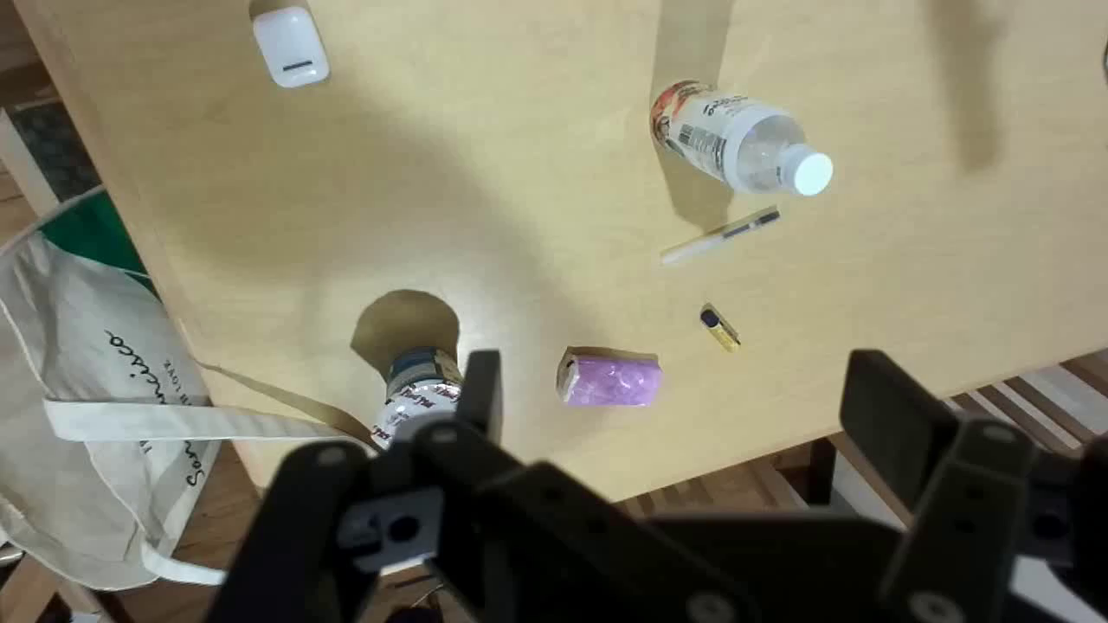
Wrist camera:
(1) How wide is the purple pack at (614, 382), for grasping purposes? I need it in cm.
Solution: 6.5 cm
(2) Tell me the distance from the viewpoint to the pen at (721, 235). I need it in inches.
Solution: 26.9 in
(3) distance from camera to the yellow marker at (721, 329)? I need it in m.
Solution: 0.737 m
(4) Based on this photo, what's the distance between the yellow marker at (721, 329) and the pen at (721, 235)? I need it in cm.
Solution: 11.7 cm
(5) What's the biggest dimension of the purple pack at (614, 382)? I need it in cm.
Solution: 12.1 cm
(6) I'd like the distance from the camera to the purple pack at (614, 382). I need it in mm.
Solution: 706 mm
